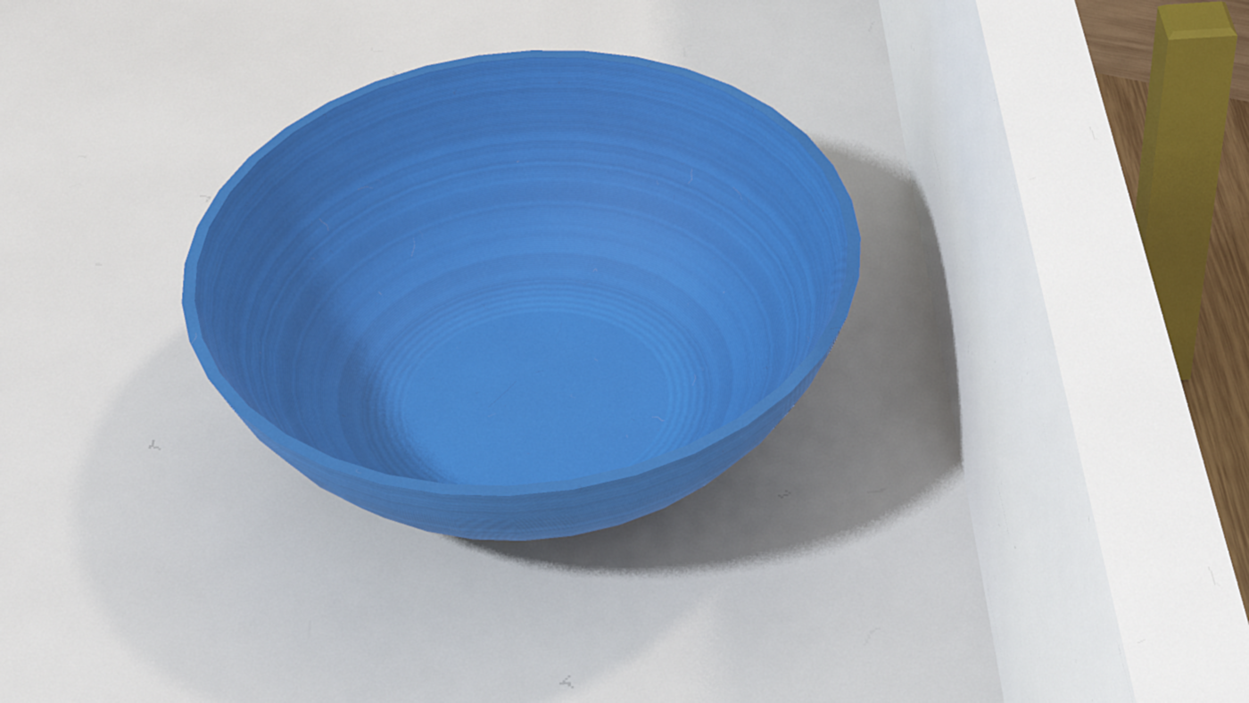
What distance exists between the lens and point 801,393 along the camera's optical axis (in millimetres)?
548

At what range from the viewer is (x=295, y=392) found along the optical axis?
0.592 m

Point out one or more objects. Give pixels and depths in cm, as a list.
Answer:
- bowl (523, 289): 63.4 cm

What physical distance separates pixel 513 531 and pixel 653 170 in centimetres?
13.1

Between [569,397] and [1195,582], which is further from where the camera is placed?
[569,397]

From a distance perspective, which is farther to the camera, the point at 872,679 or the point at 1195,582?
the point at 872,679

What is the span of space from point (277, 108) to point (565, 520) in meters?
0.221

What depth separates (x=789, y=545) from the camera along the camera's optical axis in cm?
57.2

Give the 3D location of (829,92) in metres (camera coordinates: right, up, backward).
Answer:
(0.057, 0.073, -0.697)

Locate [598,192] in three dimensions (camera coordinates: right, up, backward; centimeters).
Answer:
(-0.7, 4.1, -63.6)

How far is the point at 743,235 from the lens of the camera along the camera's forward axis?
615 millimetres

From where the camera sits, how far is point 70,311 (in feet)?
2.120

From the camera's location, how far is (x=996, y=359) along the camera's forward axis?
51.5 centimetres

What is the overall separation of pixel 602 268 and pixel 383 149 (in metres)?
0.063

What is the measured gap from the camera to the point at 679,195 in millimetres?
627

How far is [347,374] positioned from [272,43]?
6.22 inches

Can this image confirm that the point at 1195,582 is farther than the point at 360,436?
No

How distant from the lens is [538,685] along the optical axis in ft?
1.790
